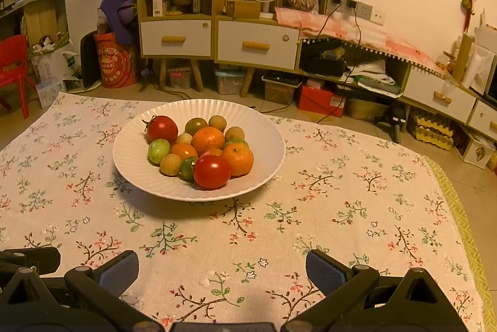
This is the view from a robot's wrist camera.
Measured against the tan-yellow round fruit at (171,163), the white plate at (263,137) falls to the right in the image.
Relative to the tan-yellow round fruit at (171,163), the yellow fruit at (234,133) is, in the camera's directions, 72 millimeters to the right, 42 millimeters up and 39 millimeters forward.
